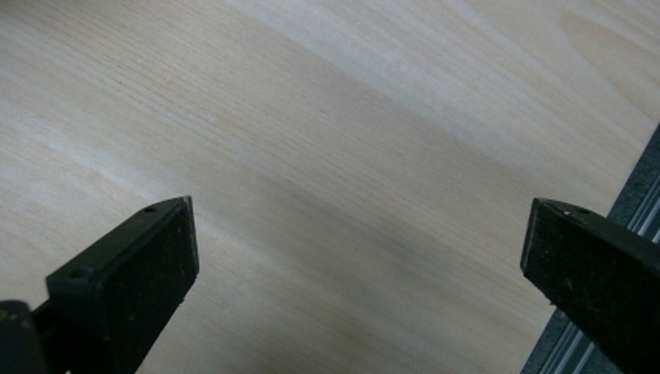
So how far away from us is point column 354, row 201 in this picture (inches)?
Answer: 5.3 in, roughly.
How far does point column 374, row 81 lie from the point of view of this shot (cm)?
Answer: 13.3 cm, roughly.
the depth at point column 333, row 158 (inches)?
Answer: 5.3 in.
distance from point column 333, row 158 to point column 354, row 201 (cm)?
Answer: Approximately 1.9 cm.
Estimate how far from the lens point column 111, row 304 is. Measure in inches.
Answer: About 2.3 in.
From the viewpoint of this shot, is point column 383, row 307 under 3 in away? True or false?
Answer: False.
